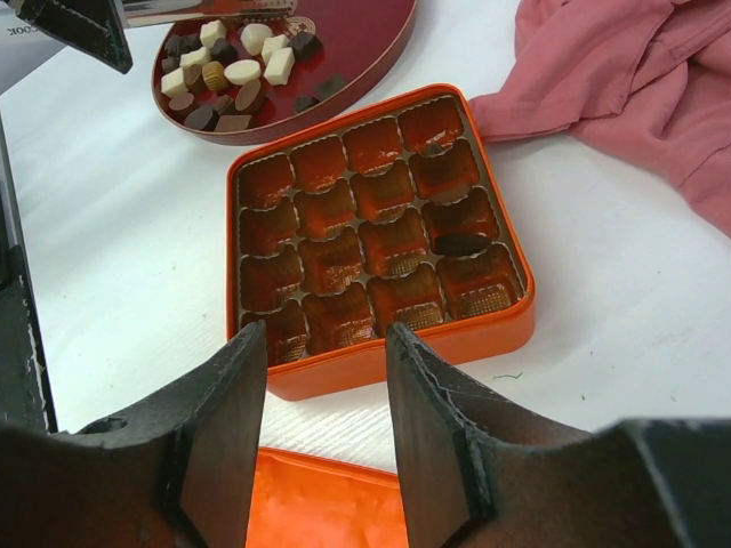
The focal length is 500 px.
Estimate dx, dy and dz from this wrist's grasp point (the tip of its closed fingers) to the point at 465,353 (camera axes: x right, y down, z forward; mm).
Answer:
(71, 30, 150)

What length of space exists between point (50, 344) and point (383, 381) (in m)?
0.314

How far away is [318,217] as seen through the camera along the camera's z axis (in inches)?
14.34

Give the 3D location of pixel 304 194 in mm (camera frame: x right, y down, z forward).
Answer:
(-45, -58, 358)

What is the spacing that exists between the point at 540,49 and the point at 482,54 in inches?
3.61

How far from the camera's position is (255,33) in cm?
50.3

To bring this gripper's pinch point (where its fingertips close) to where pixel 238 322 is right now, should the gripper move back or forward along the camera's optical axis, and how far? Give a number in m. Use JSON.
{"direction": "forward", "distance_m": 0.163}

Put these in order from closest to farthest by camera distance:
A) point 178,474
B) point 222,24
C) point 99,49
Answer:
1. point 178,474
2. point 99,49
3. point 222,24

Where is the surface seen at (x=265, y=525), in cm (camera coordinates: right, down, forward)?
(-6.2, 15.5, 29.7)

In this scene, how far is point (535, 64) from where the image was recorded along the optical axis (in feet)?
1.147

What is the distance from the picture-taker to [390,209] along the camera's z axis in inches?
14.25

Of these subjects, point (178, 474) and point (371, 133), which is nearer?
point (178, 474)

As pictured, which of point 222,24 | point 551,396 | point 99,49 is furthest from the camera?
point 222,24

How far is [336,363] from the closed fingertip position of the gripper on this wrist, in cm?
13.9

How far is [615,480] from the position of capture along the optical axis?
3.6cm

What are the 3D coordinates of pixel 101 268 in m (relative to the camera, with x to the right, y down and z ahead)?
(-0.251, -0.005, 0.450)

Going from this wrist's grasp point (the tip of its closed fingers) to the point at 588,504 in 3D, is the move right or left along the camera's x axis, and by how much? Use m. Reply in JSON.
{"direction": "right", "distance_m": 0.030}

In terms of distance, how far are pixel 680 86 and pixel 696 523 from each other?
38.4cm

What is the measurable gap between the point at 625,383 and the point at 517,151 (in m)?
0.181

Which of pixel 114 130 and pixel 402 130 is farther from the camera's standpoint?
pixel 114 130

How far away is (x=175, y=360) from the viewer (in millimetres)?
378

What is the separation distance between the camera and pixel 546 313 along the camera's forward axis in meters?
0.315

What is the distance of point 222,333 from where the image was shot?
376 mm

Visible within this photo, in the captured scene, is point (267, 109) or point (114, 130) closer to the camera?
point (267, 109)

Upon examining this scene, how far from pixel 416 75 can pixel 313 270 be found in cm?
21.4

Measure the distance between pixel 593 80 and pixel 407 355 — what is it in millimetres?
313

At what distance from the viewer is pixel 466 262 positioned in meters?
0.309
